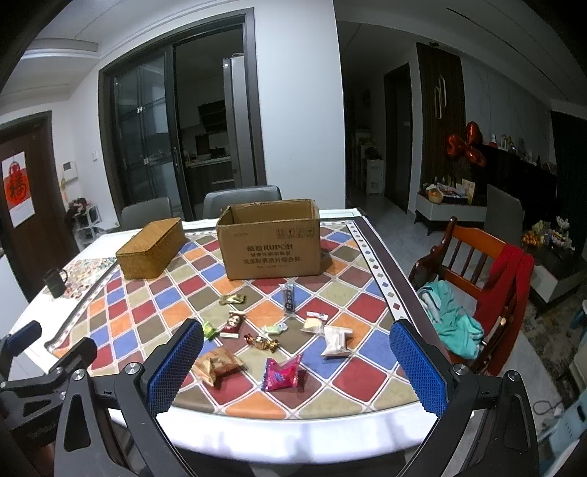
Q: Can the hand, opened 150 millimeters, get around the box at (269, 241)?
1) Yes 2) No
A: 2) No
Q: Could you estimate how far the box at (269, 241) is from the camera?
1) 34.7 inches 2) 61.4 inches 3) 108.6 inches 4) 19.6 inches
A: 4) 19.6 inches
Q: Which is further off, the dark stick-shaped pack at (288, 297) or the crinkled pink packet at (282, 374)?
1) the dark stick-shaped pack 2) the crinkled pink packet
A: 1) the dark stick-shaped pack
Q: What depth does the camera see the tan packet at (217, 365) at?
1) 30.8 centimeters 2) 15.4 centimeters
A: 1) 30.8 centimeters
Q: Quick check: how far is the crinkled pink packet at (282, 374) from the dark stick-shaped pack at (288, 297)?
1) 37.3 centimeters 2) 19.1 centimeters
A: 2) 19.1 centimeters
